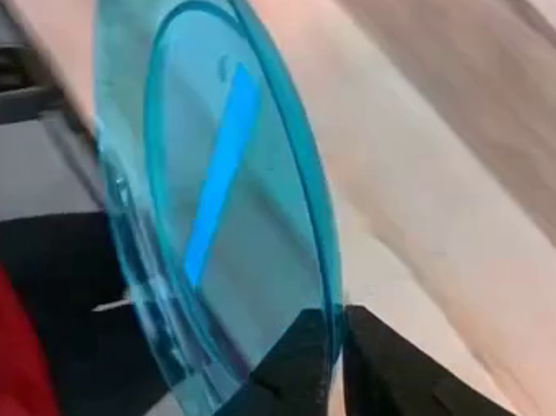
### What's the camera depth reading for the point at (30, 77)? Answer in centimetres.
Relative to the camera, the point at (30, 77) sits at a depth of 38.8 cm.

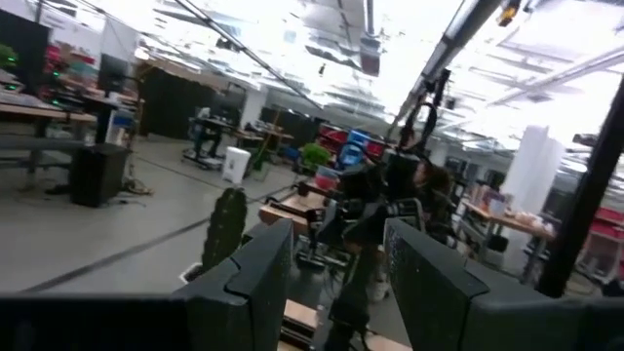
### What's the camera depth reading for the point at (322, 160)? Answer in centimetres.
Relative to the camera, the point at (322, 160) sits at a depth of 265.7 cm.

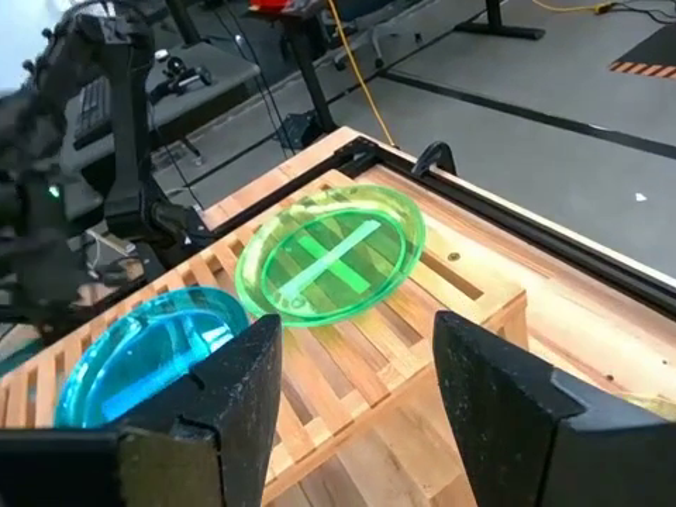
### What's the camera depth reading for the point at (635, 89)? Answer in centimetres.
Relative to the camera, the point at (635, 89) sits at a depth of 228.1 cm.

